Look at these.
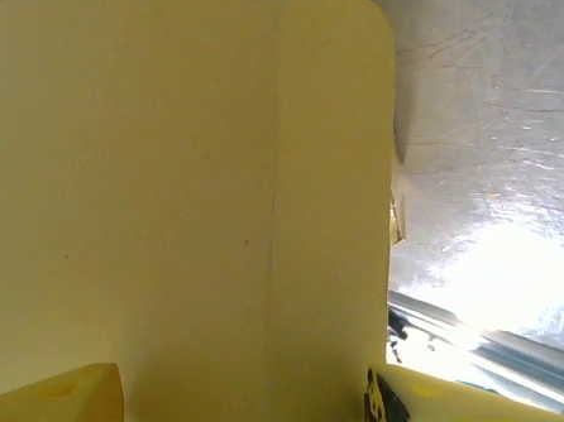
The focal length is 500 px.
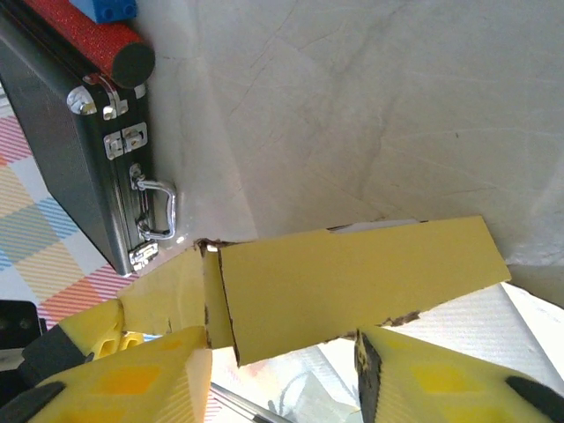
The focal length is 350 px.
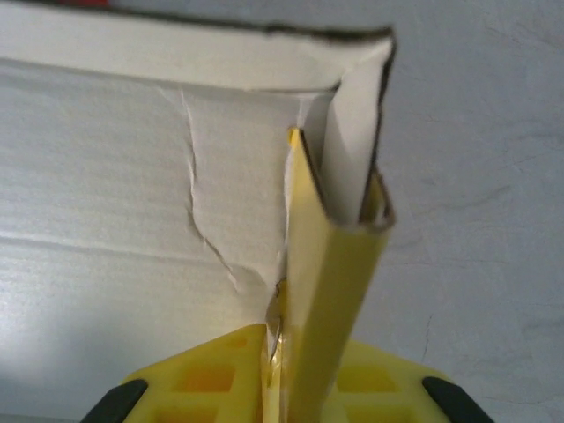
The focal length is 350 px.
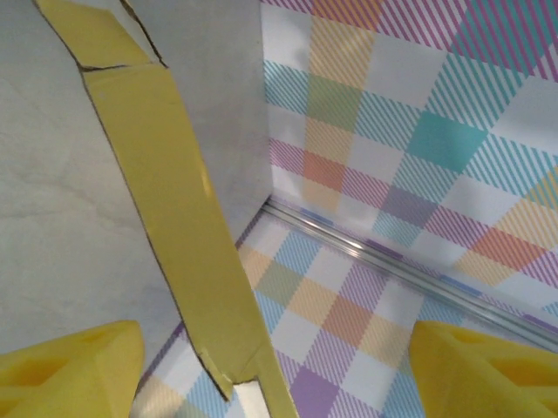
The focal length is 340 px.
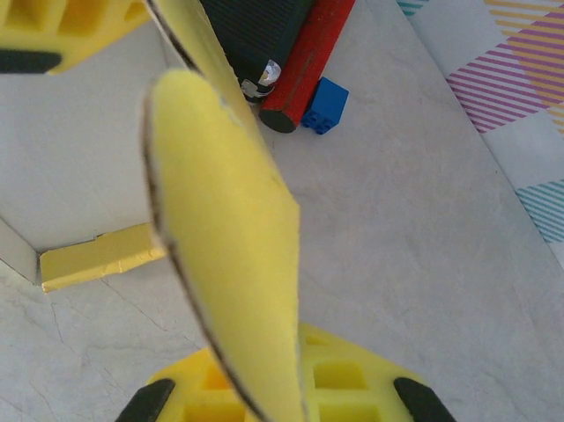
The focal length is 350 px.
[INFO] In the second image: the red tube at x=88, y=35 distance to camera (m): 0.26
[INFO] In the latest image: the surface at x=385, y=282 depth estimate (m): 0.37
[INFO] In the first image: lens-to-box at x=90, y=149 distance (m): 0.10
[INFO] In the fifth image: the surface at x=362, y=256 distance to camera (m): 0.36
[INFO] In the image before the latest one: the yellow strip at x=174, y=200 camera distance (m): 0.09
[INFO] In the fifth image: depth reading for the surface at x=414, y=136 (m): 0.41
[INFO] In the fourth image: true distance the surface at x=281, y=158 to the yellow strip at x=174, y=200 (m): 0.65
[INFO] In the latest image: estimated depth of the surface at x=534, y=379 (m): 0.42
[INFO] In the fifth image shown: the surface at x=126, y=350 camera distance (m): 0.27
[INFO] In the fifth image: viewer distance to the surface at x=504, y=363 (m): 0.41
